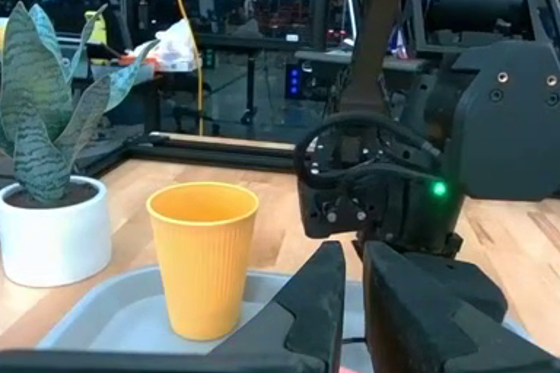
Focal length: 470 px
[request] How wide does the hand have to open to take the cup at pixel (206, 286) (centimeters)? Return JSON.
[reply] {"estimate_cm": 6.3}
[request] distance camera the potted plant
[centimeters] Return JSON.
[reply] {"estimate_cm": 39.1}
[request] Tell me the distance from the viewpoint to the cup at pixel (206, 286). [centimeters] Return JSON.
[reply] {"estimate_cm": 34.5}
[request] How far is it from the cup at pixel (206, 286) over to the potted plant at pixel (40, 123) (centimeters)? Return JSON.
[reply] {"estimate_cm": 20.0}
